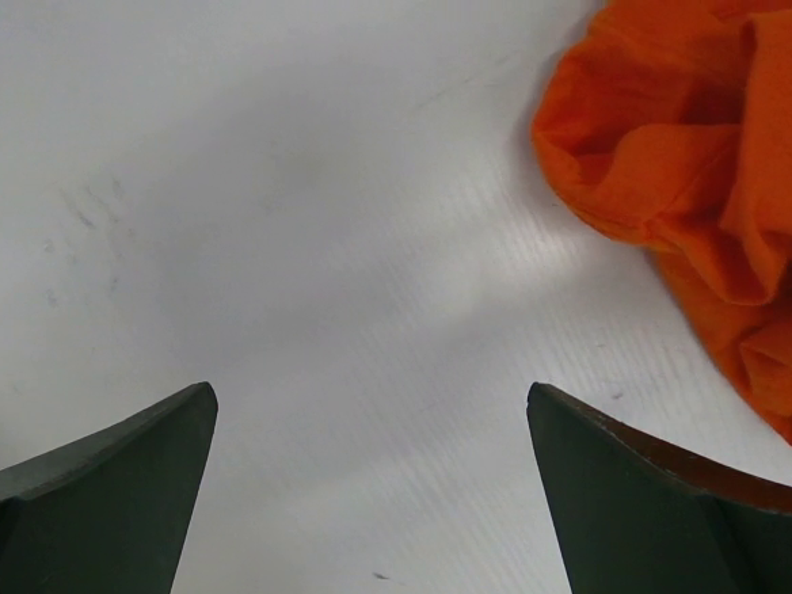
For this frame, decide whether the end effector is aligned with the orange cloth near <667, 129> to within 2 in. no
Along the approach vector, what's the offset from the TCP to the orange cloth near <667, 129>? 3.4 in or so.
